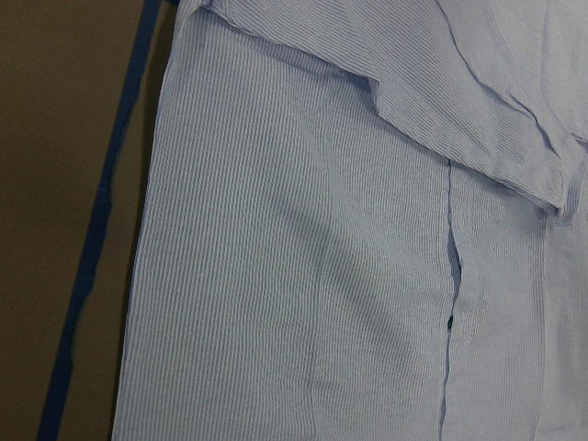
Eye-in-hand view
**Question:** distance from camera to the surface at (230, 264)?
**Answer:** It's about 0.280 m away.

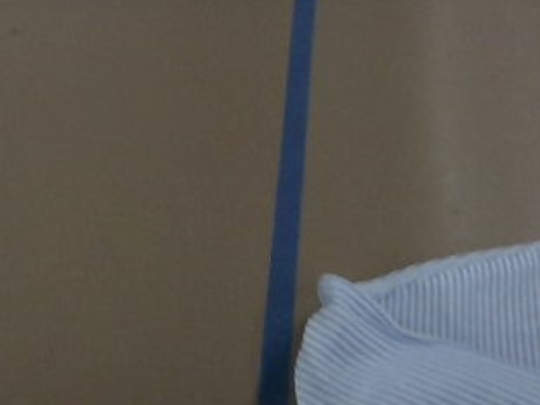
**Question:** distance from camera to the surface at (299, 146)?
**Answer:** It's about 0.324 m away.

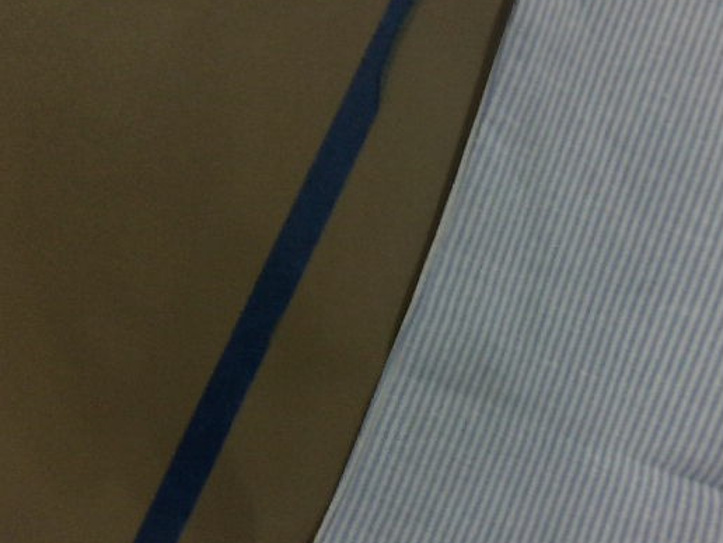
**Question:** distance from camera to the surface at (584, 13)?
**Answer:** It's about 0.181 m away.

